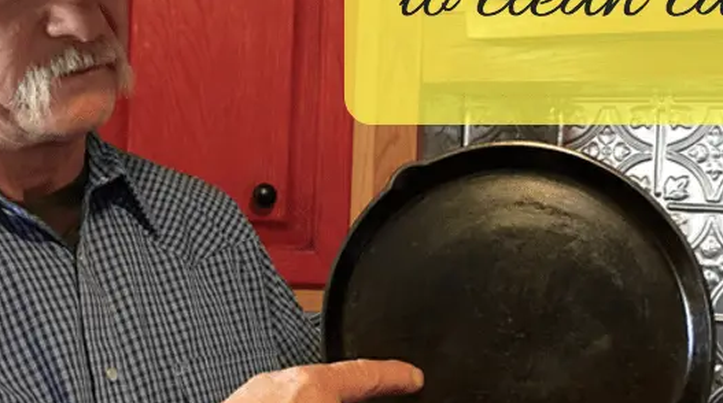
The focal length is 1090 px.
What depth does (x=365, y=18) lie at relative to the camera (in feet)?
5.40

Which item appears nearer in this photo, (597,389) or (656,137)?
(597,389)

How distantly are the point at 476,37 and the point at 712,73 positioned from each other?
33cm

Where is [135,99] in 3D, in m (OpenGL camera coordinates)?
(-0.34, 0.15, -1.62)

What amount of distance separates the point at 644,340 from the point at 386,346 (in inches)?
9.3

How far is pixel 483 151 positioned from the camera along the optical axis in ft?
3.45

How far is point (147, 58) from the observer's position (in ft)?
5.29

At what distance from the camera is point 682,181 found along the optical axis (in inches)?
64.0

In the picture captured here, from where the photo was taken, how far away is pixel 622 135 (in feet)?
5.52

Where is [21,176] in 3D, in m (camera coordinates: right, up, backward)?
(-0.33, 0.02, -1.06)

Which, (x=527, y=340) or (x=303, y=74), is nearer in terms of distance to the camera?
(x=527, y=340)

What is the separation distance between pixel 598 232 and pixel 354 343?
0.83 feet

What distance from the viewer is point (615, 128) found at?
5.54 feet

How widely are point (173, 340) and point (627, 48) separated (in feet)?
2.45

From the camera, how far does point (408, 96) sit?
167 centimetres

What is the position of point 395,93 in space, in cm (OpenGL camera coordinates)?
(5, 17, -167)

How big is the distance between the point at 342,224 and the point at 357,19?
315 mm

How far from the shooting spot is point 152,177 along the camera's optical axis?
1183 millimetres

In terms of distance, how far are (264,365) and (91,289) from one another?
0.73ft

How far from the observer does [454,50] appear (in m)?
1.59

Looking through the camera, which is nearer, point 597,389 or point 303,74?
point 597,389
